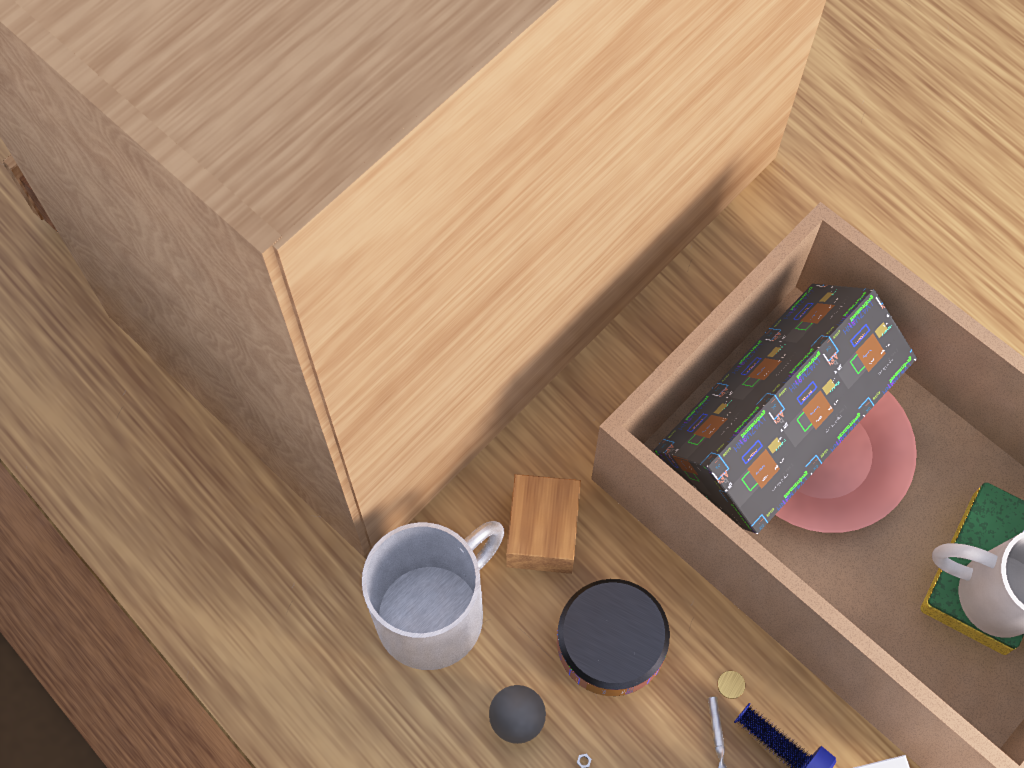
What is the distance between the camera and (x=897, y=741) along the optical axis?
1079 millimetres

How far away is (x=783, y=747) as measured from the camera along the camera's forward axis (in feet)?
3.490

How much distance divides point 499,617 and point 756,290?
0.324 m

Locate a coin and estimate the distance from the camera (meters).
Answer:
(731, 684), 1.105 meters

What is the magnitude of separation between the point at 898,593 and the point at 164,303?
60.3 cm

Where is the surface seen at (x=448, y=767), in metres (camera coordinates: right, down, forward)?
(-0.048, 0.288, 1.083)

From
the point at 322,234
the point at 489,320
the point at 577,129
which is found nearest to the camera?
the point at 322,234

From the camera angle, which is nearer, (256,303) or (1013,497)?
(256,303)

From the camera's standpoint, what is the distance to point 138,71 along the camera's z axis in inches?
27.80

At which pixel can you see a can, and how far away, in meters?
(612, 637), 1.086 meters

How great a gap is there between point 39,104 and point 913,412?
73.5 centimetres

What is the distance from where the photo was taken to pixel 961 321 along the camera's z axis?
1.094 m

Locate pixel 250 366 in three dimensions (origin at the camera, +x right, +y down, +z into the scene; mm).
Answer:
(-164, -11, 901)

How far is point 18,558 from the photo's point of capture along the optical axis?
1936 millimetres

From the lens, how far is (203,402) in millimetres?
1180

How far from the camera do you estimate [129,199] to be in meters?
0.801

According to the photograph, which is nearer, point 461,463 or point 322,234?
point 322,234

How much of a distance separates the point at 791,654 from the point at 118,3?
2.290 feet

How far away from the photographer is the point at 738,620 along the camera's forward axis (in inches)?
44.35
